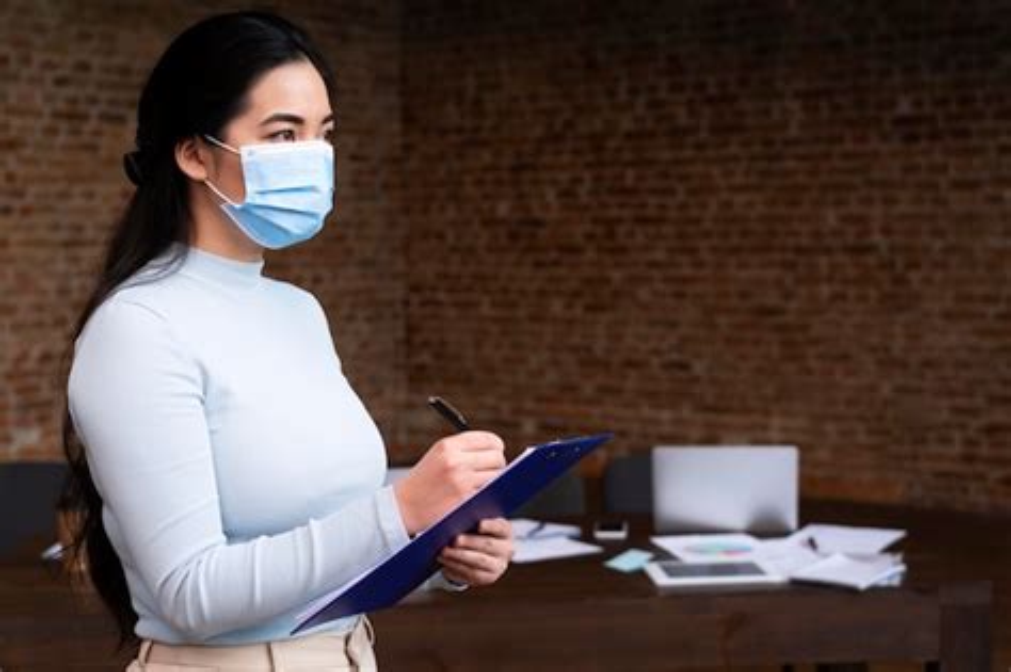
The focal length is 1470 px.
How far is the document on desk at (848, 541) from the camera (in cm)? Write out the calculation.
Endpoints: (792, 534), (899, 542)
Physical span ≈ 26.7 cm
Span in pixels = √((899 - 792)² + (542 - 534)²) = 107 px
Distance from the camera = focal length · physical span / span in pixels = 1470 · 26.7 / 107 = 366.8 cm
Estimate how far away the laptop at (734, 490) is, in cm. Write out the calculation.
Endpoints: (652, 490), (799, 490)
Physical span ≈ 36.6 cm
Span in pixels = 799 - 652 = 147 px
Distance from the camera = focal length · physical span / span in pixels = 1470 · 36.6 / 147 = 366.0 cm
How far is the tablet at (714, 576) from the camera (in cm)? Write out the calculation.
Endpoints: (646, 573), (781, 574)
Physical span ≈ 30.3 cm
Span in pixels = √((781 - 646)² + (574 - 573)²) = 135 px
Distance from the camera = focal length · physical span / span in pixels = 1470 · 30.3 / 135 = 329.9 cm
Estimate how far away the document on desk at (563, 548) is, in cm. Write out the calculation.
Endpoints: (511, 558), (602, 549)
Physical span ≈ 22.4 cm
Span in pixels = √((602 - 511)² + (558 - 549)²) = 91 px
Distance from the camera = focal length · physical span / span in pixels = 1470 · 22.4 / 91 = 361.8 cm
